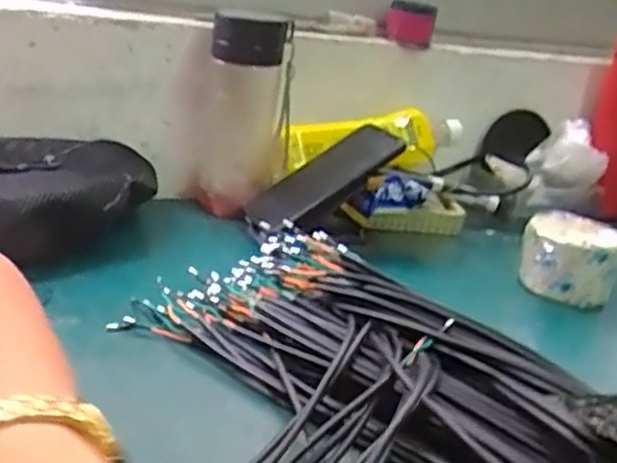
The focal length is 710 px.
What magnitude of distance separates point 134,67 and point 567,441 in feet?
1.773

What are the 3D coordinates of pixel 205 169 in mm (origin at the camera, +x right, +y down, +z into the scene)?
(-114, -69, 778)

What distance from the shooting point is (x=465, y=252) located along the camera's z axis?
0.781 m

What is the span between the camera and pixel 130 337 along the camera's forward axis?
1.635ft

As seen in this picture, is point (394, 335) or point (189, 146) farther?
point (189, 146)

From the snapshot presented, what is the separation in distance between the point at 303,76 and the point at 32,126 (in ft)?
1.125

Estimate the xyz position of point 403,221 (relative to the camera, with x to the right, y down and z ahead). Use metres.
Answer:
(0.102, -0.010, 0.764)

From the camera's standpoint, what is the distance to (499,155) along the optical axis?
2.721 ft

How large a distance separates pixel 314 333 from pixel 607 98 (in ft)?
1.790

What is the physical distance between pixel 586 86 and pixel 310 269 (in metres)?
0.492

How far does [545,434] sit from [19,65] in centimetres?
57.2

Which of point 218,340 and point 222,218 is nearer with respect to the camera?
point 218,340

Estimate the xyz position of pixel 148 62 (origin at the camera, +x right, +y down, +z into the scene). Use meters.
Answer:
(-0.166, -0.174, 0.722)

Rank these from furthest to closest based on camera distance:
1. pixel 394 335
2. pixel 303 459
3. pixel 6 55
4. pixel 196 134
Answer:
pixel 196 134, pixel 6 55, pixel 394 335, pixel 303 459

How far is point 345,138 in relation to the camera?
2.448ft

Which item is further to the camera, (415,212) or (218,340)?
(415,212)

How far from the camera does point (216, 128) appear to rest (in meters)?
0.753

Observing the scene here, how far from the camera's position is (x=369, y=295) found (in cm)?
50.8

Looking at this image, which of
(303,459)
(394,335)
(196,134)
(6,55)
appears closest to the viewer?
(303,459)

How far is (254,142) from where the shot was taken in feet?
2.487

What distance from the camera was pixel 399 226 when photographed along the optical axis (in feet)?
2.525

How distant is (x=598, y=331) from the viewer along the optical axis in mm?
633

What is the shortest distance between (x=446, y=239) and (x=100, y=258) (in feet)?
1.228
